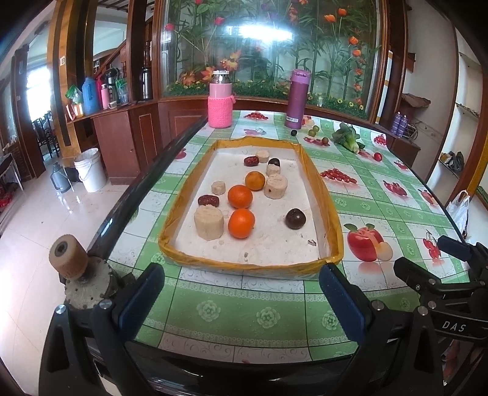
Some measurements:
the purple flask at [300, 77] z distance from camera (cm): 48
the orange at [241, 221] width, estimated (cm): 3
